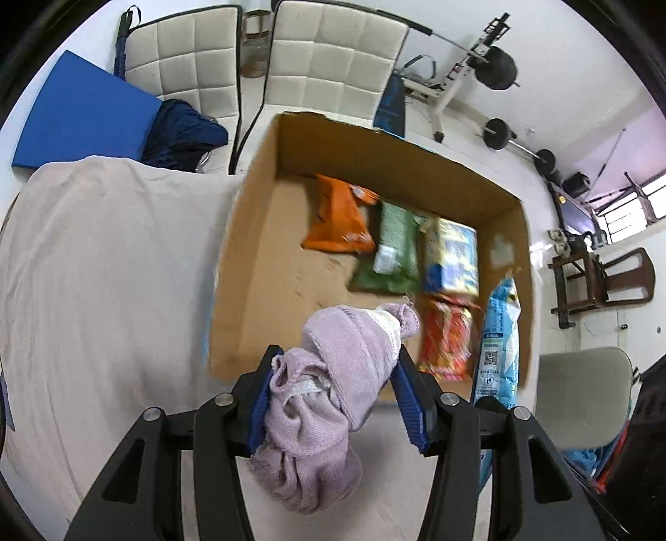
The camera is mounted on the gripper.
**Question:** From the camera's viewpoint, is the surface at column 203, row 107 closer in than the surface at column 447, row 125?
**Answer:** yep

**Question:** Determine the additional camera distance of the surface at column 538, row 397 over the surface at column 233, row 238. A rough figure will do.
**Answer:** Just about 47 cm.

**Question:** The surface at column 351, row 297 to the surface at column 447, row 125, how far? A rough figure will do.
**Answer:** The distance is about 186 cm.

